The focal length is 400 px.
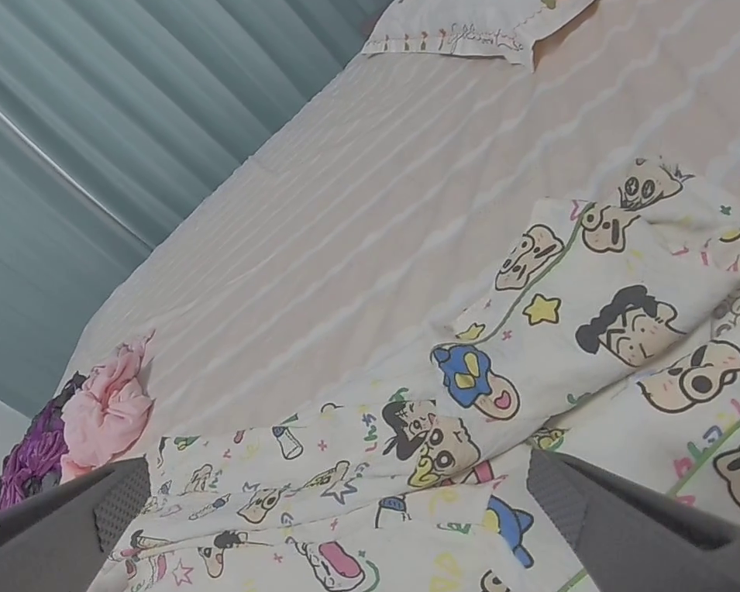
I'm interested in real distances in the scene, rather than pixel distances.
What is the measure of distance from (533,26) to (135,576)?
2.525ft

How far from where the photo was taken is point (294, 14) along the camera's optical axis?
4.262ft

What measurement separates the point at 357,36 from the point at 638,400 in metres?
1.669

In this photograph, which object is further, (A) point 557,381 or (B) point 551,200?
(B) point 551,200

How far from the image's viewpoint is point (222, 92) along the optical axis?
4.555 ft

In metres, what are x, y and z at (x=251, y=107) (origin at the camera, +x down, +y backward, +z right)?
(-0.751, -1.449, -0.466)

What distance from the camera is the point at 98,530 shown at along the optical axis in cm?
6.5

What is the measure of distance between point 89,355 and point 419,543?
4.126ft

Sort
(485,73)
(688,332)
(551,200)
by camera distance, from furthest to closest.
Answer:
(485,73), (551,200), (688,332)

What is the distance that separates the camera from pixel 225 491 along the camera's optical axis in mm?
318

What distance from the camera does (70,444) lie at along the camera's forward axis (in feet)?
1.708

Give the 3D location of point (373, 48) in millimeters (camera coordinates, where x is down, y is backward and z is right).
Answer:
(-661, -962, 21)

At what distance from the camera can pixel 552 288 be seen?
0.224 meters

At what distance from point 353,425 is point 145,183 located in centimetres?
162.8

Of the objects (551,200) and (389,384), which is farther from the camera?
(389,384)

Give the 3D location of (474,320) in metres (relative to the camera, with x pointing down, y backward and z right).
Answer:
(0.017, -0.267, 0.070)

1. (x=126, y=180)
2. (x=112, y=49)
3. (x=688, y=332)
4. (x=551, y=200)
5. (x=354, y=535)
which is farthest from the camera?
(x=126, y=180)

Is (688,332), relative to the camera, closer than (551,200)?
Yes

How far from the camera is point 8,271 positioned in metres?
1.495

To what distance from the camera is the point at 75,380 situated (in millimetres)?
703

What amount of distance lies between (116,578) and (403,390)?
393mm

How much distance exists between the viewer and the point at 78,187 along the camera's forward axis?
55.35 inches

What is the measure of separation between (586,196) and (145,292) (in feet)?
3.714
